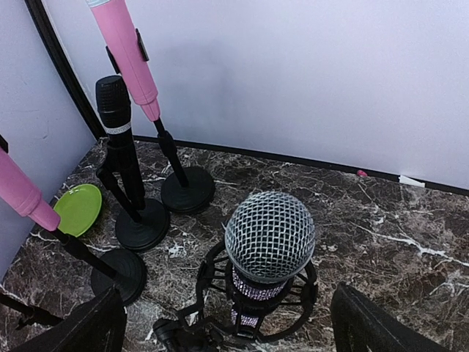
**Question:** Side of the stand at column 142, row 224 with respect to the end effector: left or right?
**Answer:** left

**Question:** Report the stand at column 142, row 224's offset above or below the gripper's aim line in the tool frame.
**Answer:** 177 millimetres down

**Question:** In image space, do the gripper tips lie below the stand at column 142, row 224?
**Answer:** yes

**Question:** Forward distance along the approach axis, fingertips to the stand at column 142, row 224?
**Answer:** 291 millimetres

